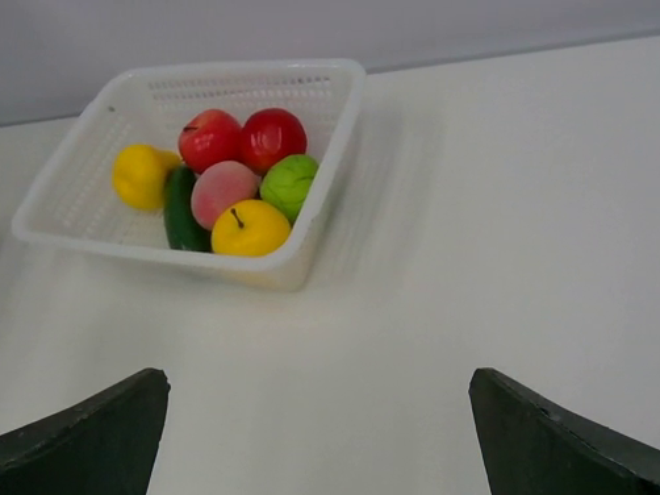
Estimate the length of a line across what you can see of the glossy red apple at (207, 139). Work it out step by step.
Physical size ≈ 7.7 cm
Edges: (179, 151), (240, 127)
Size in pixels = √((240 − 179)² + (151 − 127)²) = 66 px
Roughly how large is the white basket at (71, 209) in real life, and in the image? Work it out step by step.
Physical size ≈ 32.6 cm
Edges: (72, 128), (343, 181)
Size in pixels = √((343 − 72)² + (181 − 128)²) = 276 px
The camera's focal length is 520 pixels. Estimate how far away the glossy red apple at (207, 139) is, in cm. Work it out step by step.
Depth = focal length × physical size ÷ size in pixels = 520 × 7.7 ÷ 66 = 60.7 cm
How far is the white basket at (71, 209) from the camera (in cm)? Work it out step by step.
Depth = focal length × physical size ÷ size in pixels = 520 × 32.6 ÷ 276 = 61.4 cm
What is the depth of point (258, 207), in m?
0.498
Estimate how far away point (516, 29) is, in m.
0.616
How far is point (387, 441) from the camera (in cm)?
42.7
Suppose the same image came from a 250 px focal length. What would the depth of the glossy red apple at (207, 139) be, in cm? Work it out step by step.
Depth = focal length × physical size ÷ size in pixels = 250 × 7.7 ÷ 66 = 29.2 cm
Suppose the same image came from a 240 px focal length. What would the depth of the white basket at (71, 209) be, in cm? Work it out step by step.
Depth = focal length × physical size ÷ size in pixels = 240 × 32.6 ÷ 276 = 28.3 cm
